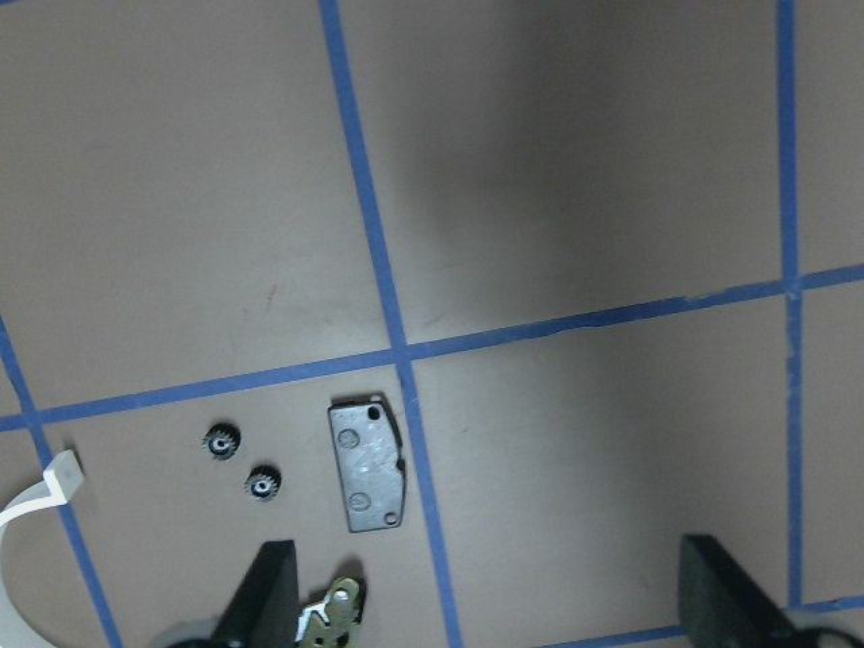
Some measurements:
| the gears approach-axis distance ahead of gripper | 9.2 inches |
